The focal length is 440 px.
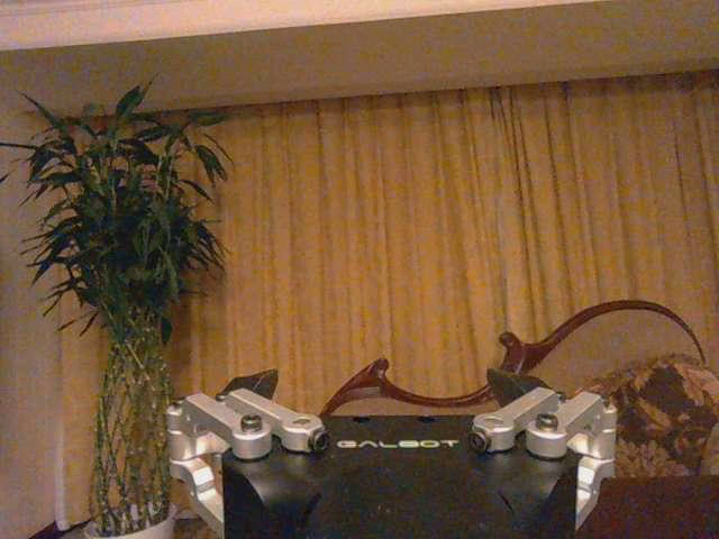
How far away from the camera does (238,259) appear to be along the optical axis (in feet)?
8.24

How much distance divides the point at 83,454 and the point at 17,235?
122.6 cm

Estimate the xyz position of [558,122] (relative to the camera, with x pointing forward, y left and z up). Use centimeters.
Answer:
(253.8, -113.9, 87.6)

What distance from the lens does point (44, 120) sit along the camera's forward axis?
8.062 ft

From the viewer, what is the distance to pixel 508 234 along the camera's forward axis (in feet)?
8.08

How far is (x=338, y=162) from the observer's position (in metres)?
2.54

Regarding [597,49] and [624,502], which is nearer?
[624,502]

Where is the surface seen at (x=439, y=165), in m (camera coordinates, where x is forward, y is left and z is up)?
(2.516, -0.446, 0.620)

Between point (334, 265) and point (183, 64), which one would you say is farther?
point (334, 265)

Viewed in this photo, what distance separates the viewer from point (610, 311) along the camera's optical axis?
74.50 inches

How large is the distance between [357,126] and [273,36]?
2.666 ft

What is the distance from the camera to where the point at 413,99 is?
8.417ft

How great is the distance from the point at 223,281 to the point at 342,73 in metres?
1.28

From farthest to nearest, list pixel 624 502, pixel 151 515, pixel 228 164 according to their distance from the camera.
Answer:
pixel 228 164
pixel 151 515
pixel 624 502

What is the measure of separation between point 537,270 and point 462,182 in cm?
64.2

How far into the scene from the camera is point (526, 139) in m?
2.53

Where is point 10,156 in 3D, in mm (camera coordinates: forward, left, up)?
(2231, 1784, 600)

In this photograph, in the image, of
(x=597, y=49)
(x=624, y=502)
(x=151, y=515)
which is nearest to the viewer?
(x=624, y=502)

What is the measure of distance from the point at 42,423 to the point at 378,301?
75.18 inches

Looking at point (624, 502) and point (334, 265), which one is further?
point (334, 265)

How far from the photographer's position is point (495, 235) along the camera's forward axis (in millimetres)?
2462

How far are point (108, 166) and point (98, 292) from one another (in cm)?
52.2

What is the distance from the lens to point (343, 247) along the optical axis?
8.185 feet
